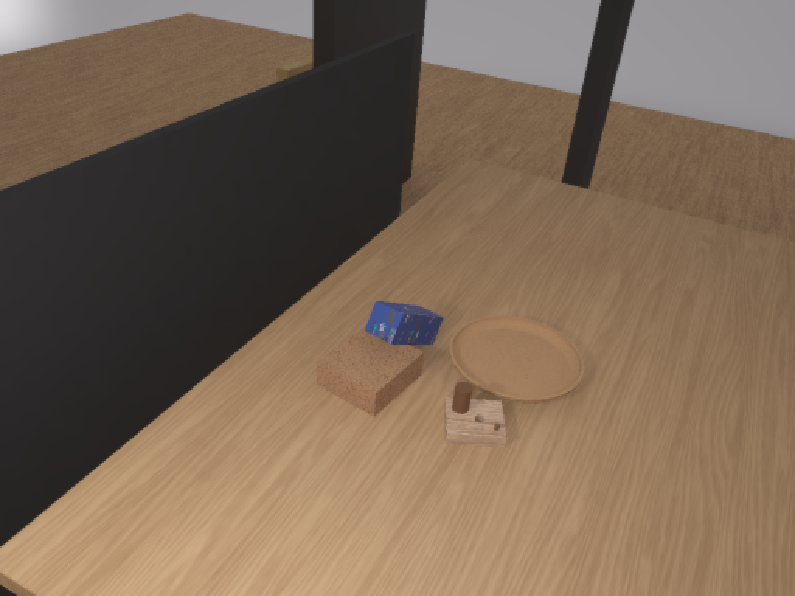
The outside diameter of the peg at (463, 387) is 2.2 centimetres.
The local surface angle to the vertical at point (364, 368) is 90 degrees.
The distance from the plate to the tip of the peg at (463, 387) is 3.4 centimetres.
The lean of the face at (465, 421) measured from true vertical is 89 degrees.
